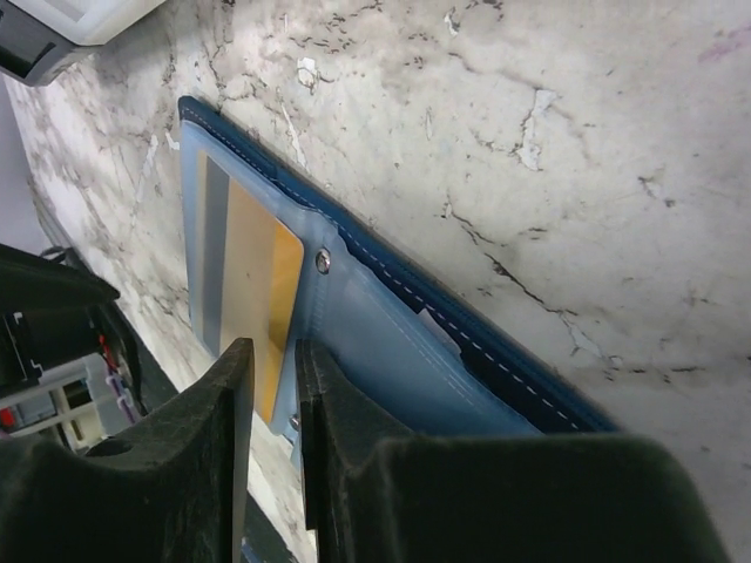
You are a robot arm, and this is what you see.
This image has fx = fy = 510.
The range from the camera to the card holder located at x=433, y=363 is 100 millimeters.
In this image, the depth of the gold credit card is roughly 151 millimeters.
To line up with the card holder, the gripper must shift right.
